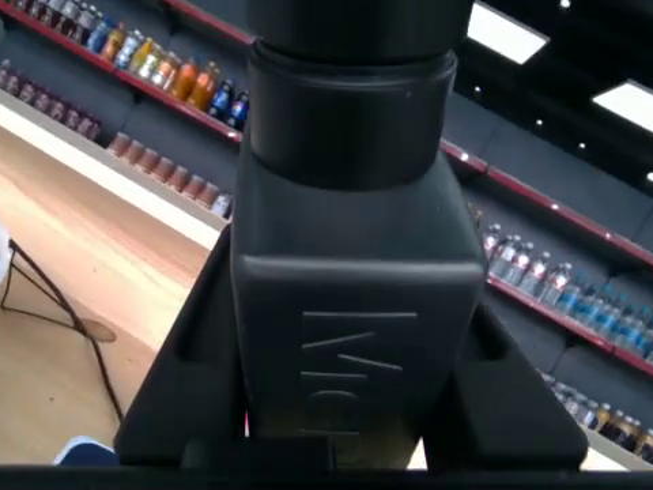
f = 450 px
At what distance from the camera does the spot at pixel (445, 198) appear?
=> 2.8 inches.
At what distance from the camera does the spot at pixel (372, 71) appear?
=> 2.4 inches.
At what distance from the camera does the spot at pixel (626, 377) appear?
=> 82.6 inches.
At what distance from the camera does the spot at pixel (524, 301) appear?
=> 79.3 inches.
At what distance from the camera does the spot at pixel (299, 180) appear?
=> 2.7 inches.
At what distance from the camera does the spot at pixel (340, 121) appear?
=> 2.5 inches.
